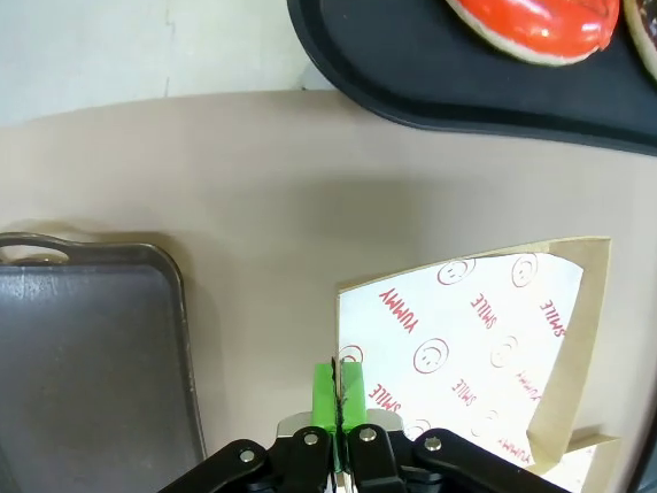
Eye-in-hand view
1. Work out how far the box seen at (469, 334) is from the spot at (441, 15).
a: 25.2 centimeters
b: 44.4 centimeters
a: 25.2 centimeters
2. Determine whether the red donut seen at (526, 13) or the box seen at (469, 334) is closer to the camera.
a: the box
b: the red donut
a: the box
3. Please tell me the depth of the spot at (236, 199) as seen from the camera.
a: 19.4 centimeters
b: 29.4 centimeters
b: 29.4 centimeters
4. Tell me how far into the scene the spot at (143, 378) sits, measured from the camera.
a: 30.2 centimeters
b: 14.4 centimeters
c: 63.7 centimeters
a: 30.2 centimeters
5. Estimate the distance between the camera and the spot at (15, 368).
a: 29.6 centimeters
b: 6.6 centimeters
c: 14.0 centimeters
a: 29.6 centimeters
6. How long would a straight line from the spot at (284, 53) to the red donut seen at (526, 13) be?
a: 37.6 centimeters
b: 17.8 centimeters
b: 17.8 centimeters
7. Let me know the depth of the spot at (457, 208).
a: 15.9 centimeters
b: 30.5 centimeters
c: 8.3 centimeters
b: 30.5 centimeters
